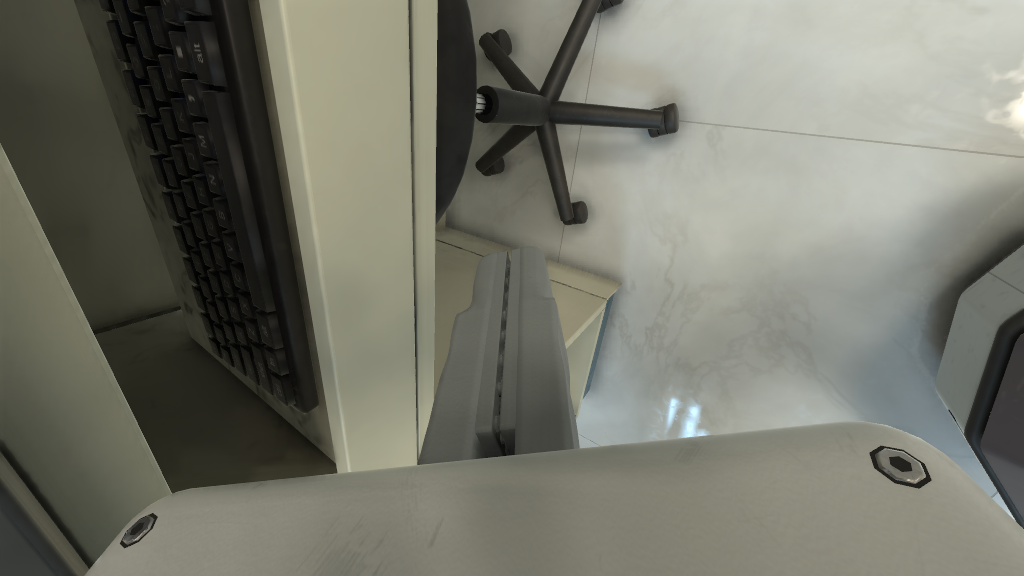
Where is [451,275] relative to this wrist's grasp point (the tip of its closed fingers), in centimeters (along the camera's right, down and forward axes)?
(-12.7, -1.1, 59.7)

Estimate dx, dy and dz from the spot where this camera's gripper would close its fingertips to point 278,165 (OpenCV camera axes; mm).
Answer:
(-138, -56, 64)

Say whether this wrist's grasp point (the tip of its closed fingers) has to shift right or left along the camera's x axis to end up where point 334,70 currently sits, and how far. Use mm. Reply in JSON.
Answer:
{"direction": "left", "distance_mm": 74}

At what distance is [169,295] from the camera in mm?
531

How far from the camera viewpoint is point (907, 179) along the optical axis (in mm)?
511

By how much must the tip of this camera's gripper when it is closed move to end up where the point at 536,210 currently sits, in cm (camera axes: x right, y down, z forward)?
(5.6, -16.8, 70.4)

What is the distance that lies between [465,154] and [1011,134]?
0.686 m

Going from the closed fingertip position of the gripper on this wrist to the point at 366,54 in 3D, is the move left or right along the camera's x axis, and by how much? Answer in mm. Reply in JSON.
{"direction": "left", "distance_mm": 65}

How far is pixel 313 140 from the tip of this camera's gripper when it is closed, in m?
0.095

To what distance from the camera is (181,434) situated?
0.331 meters

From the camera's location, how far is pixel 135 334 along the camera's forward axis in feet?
1.471

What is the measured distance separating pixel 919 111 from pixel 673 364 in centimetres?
54.2

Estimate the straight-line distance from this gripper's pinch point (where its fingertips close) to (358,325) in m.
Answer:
0.109

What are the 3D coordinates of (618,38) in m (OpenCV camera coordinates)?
(0.191, -0.448, 0.647)

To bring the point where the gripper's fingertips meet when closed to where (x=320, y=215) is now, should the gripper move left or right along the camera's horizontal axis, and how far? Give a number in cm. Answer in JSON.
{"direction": "left", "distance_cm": 8.8}

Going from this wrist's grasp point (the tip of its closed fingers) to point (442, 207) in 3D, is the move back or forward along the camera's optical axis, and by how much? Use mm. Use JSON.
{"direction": "forward", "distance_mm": 170}

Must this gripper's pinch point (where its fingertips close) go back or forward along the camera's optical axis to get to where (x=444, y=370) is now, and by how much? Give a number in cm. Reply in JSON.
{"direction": "back", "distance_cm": 6.4}

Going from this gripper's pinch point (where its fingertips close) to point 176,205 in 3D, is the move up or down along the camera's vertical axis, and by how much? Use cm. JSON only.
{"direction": "up", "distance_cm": 4.3}

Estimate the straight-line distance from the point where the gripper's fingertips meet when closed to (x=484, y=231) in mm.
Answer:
824

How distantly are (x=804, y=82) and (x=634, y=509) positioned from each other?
730mm
